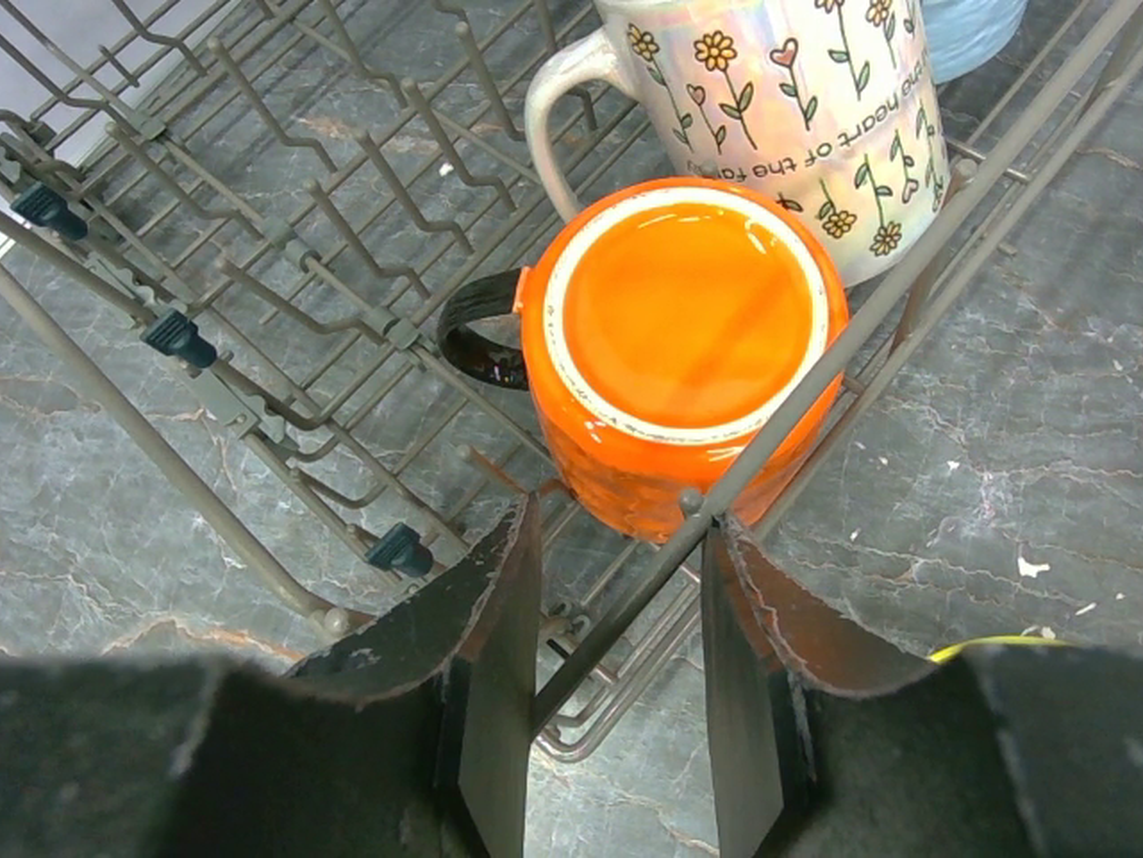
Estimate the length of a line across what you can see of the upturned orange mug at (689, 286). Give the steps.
True size ≈ 8.3 cm
Edge pixels: (545, 431), (772, 204)
Size in the image = √((772 - 545)² + (431 - 204)²) = 321 px
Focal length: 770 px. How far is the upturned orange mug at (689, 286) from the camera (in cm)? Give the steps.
Distance from the camera = focal length × true size / size in the image = 770 × 8.3 / 321 = 19.9 cm
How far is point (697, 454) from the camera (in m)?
0.182
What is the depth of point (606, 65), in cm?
23.2
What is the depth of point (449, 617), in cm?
8.9
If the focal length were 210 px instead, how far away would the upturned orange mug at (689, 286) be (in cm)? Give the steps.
Distance from the camera = focal length × true size / size in the image = 210 × 8.3 / 321 = 5.4 cm
